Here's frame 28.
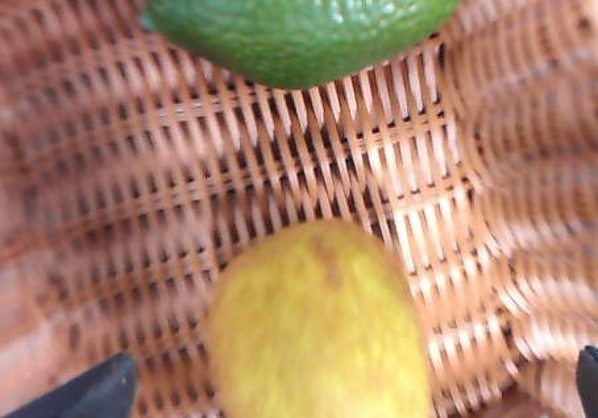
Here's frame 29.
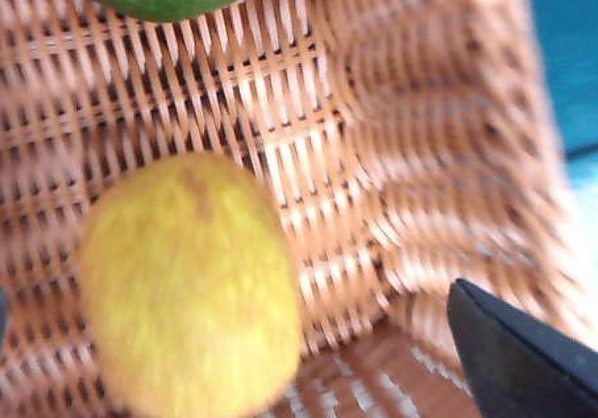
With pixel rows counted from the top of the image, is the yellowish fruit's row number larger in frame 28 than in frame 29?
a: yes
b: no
a
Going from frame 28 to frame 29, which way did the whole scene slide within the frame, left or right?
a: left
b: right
a
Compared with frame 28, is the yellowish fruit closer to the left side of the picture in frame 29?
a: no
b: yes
b
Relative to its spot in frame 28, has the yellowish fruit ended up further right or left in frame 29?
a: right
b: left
b
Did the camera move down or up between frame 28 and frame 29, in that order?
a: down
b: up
a
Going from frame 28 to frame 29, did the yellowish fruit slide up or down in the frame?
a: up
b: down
a
